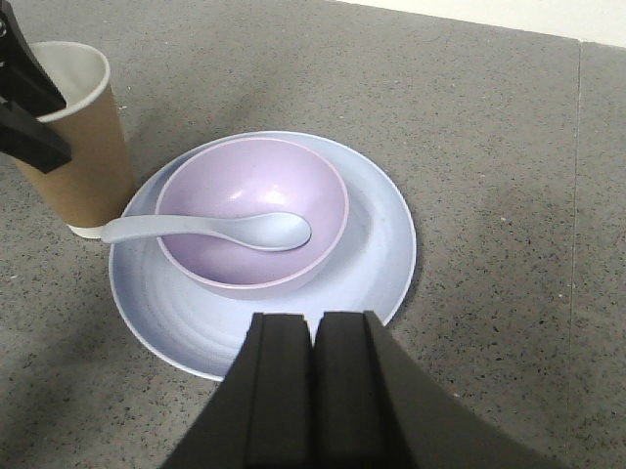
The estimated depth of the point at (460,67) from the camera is 53.2 centimeters.
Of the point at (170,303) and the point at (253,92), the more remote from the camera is the point at (253,92).
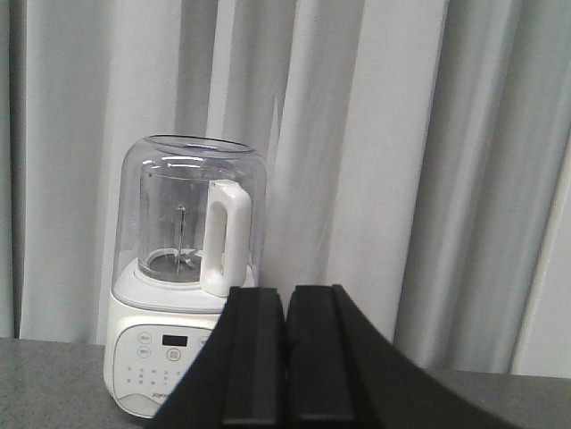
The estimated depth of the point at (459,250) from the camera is 76.4 centimeters.
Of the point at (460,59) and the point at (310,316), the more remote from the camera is the point at (460,59).
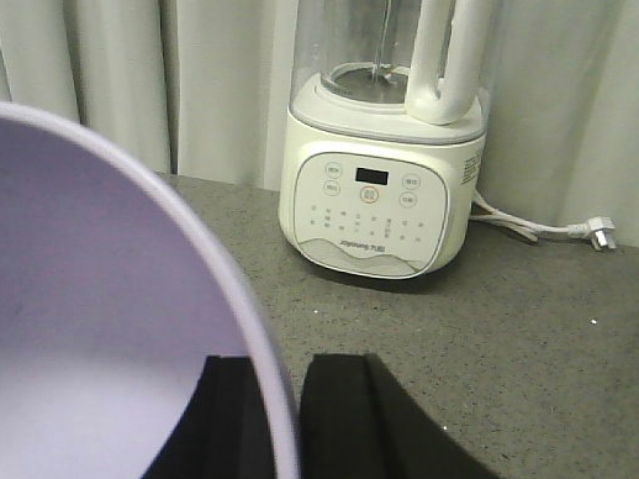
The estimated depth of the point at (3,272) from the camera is 14.8 centimeters.
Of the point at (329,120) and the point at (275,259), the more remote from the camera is the point at (275,259).
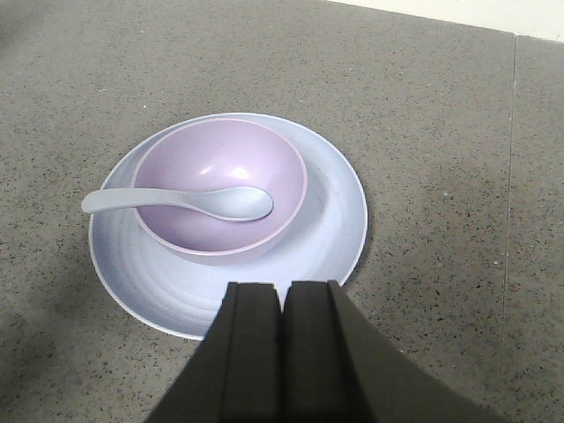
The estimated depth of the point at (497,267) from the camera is 35.6 centimeters.
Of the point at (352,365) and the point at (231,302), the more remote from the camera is the point at (231,302).
